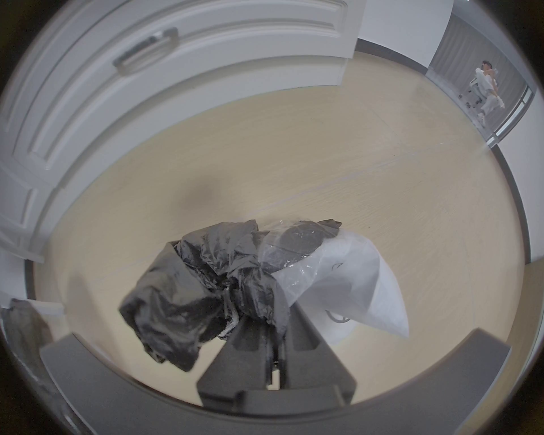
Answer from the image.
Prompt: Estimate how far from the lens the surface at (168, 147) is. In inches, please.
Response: 8.7 inches

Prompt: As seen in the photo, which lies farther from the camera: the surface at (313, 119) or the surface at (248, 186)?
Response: The surface at (313, 119)

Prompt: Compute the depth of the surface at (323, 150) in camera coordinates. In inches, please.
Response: 8.2 inches

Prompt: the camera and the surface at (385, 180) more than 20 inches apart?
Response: No

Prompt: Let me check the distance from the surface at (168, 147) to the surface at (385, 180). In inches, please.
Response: 14.9 inches

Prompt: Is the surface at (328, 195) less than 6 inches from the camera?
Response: No

